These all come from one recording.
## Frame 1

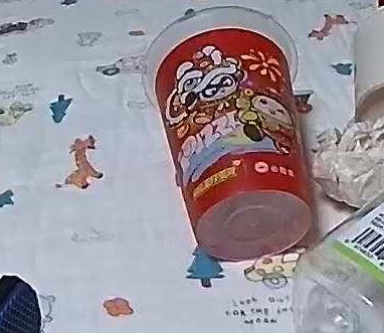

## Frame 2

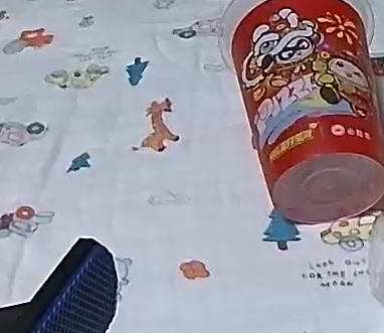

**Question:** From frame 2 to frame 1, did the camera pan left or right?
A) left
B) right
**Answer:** B)

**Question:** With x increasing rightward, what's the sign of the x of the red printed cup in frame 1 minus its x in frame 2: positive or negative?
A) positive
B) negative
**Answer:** B)

